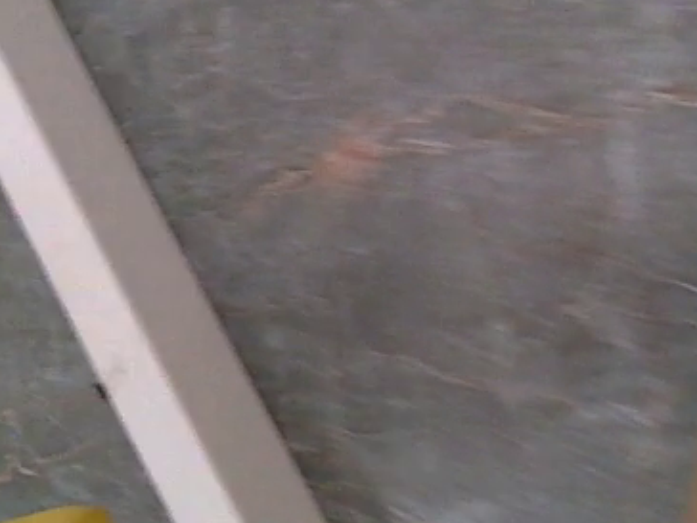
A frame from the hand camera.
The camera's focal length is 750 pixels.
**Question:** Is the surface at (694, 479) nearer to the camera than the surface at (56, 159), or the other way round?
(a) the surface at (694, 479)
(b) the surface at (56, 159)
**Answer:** a

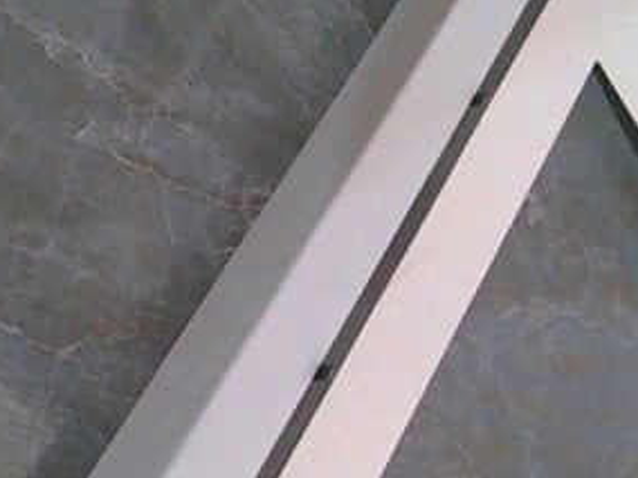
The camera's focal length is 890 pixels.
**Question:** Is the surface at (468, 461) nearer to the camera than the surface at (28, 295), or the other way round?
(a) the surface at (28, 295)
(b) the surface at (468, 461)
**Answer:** a

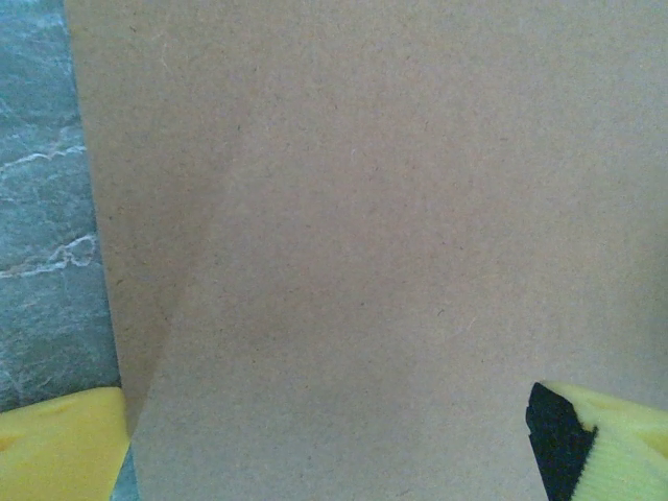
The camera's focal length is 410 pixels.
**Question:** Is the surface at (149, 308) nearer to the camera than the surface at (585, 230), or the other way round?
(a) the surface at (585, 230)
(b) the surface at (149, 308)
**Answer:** b

